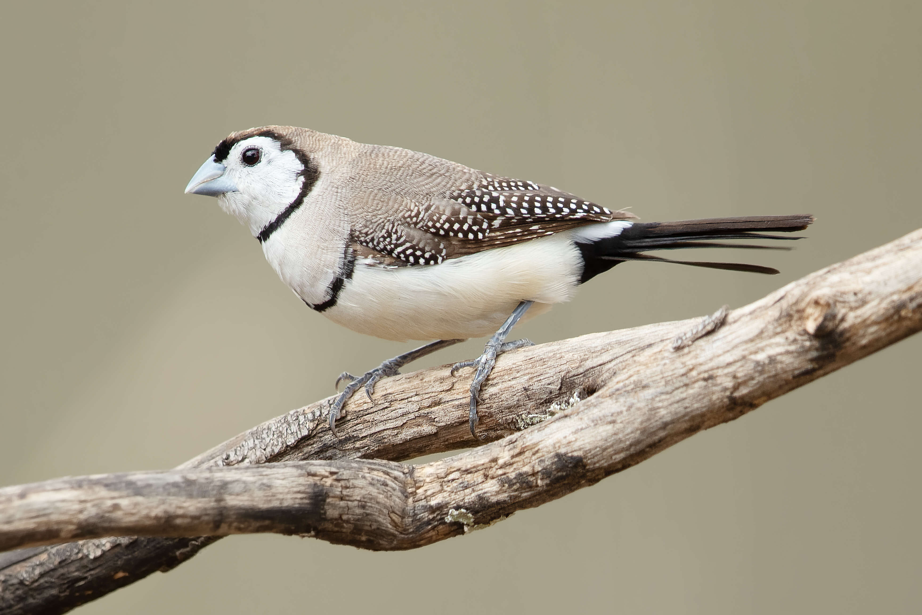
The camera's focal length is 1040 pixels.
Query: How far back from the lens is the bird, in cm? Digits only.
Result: 17.4
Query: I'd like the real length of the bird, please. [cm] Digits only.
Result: 10.2
